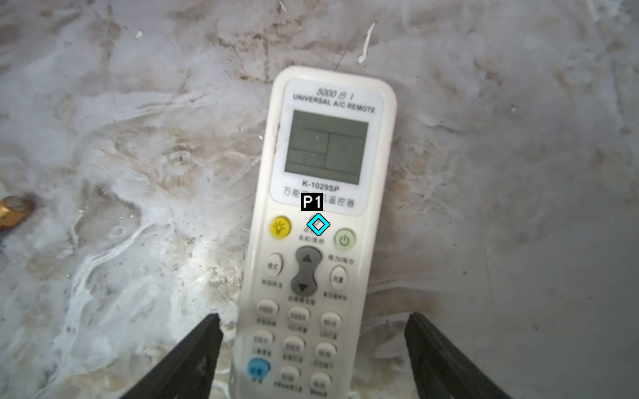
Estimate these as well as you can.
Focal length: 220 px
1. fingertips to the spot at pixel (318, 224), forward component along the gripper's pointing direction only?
14 mm
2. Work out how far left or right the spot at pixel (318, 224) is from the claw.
right: 3 mm
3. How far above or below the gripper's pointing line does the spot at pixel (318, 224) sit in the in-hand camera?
up: 38 mm
